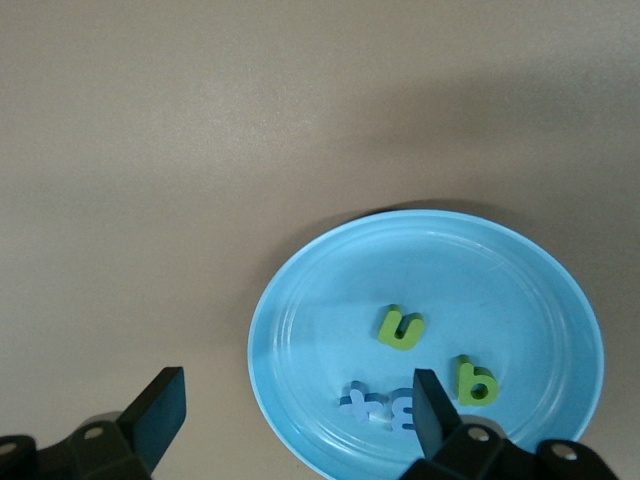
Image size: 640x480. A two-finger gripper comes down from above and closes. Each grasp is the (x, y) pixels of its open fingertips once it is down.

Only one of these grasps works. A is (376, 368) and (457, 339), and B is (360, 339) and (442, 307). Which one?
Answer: B

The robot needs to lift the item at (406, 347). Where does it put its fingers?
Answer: [[364, 314], [436, 339]]

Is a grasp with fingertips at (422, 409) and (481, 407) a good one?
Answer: No

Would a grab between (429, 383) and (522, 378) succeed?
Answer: Yes

